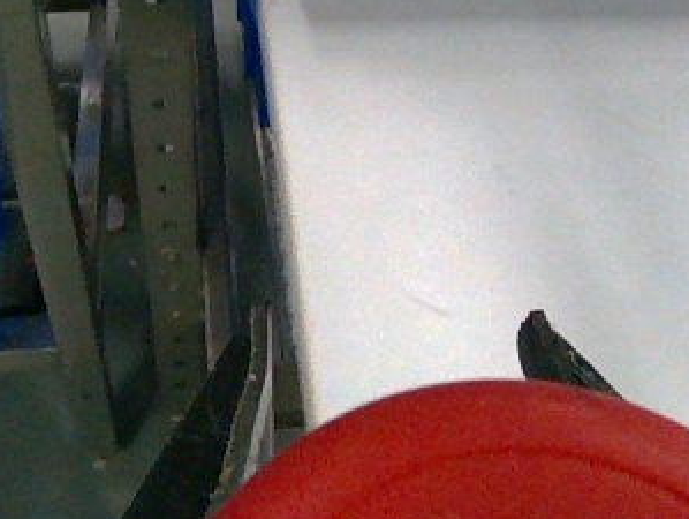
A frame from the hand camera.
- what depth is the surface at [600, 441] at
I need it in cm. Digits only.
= 6.6
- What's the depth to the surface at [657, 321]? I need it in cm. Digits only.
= 37.7
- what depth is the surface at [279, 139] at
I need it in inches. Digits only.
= 16.4
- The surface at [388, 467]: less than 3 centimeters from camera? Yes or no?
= No.
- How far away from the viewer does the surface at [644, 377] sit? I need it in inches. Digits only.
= 14.2
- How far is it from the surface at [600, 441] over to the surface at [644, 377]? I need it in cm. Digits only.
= 31.1
